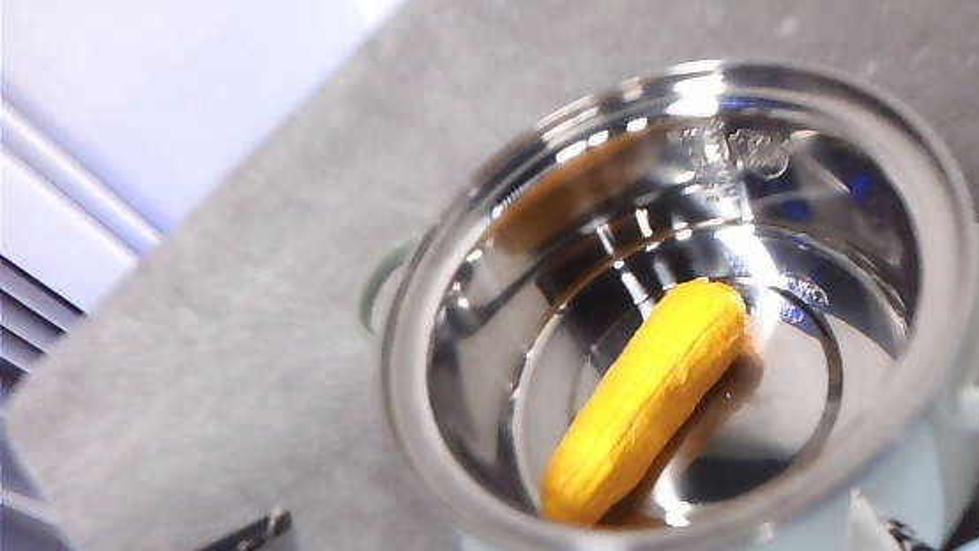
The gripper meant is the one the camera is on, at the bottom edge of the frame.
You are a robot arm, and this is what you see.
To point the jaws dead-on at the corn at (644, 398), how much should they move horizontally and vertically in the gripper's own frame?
Right 2.8 cm / down 5.8 cm
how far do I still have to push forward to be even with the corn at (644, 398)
19.9 cm
